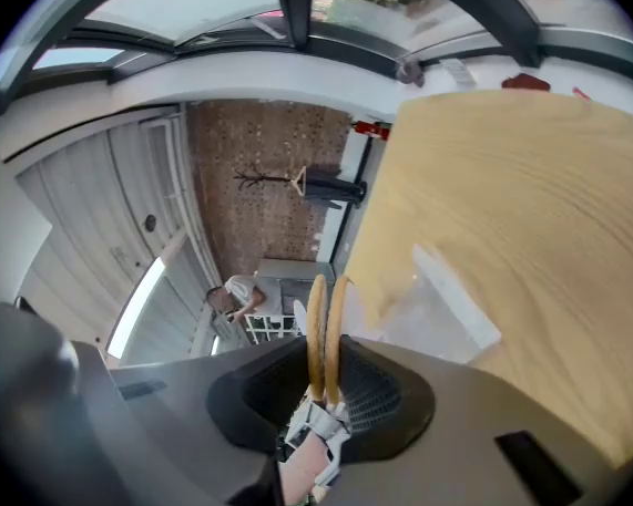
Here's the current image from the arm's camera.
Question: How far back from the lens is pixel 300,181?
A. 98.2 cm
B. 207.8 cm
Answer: B

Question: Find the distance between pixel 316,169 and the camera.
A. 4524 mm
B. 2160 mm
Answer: B

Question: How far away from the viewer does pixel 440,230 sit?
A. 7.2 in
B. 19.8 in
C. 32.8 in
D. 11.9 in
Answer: A

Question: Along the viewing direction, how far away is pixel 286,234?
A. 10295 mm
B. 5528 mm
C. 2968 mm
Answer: C

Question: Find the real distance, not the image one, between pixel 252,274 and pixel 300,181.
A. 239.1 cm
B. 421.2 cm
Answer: A

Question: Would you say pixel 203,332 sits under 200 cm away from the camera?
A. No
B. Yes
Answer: A

